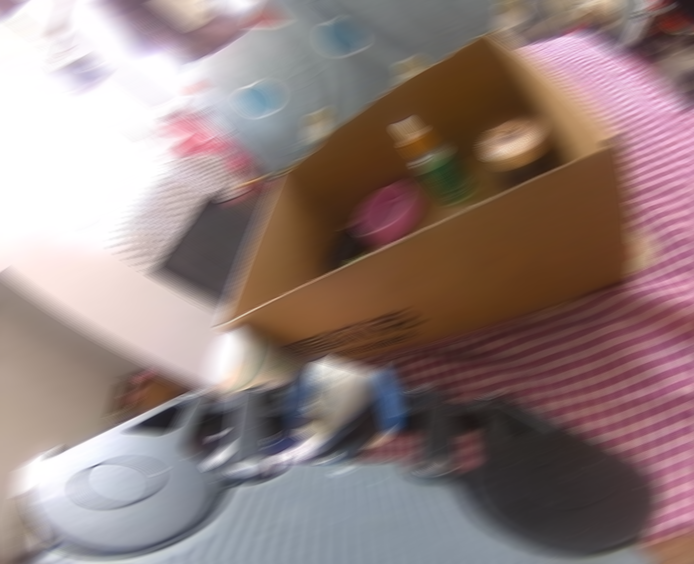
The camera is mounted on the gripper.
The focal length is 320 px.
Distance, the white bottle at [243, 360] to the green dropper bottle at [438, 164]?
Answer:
I'd say 223mm.
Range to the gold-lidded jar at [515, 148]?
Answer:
It's about 204mm away.
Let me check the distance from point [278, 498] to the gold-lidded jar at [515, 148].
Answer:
Looks like 258mm.
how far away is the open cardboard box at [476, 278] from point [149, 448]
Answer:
Roughly 162mm in a straight line.
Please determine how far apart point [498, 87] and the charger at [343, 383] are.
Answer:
That's roughly 287mm.
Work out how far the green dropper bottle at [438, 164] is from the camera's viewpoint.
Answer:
251mm from the camera.
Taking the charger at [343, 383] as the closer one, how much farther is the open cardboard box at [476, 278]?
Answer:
35mm, approximately.
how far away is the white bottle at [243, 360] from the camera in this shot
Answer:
The camera is 231mm from the white bottle at [243, 360].
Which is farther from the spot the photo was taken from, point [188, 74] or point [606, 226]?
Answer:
My answer is point [188, 74].
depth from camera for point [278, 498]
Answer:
I'd say 45mm.
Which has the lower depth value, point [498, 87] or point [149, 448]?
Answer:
Going with point [149, 448].
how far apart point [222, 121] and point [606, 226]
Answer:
Estimated: 1817mm.
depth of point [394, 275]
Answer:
Estimated at 171mm.
